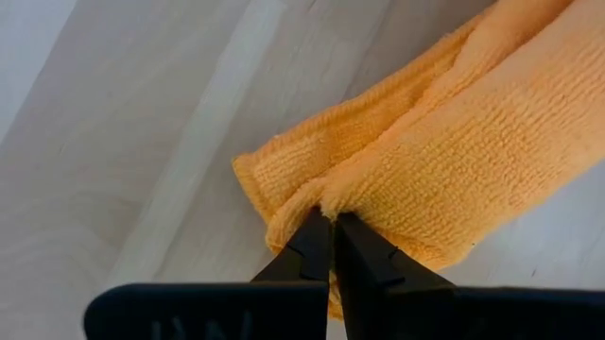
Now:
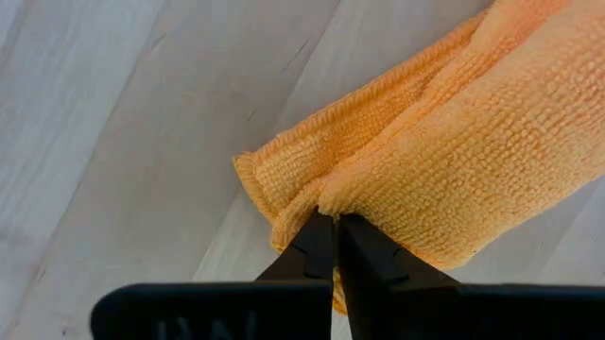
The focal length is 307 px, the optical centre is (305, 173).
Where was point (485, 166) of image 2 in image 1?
moved
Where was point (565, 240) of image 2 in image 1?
out of view
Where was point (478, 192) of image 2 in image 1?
moved
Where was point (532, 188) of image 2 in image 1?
moved
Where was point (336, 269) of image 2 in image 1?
on the gripper
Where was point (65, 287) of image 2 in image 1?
out of view
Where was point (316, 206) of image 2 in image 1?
moved
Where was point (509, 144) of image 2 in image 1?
moved
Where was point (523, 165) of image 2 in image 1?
moved
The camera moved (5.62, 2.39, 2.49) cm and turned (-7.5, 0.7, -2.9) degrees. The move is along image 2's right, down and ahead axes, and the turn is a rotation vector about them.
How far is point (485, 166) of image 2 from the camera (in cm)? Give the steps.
Match in image 1: it moved, so can't triangulate
Depth: about 9.0 cm
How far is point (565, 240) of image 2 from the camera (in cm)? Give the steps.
Match in image 1: out of view, so can't triangulate
Depth: about 12.8 cm
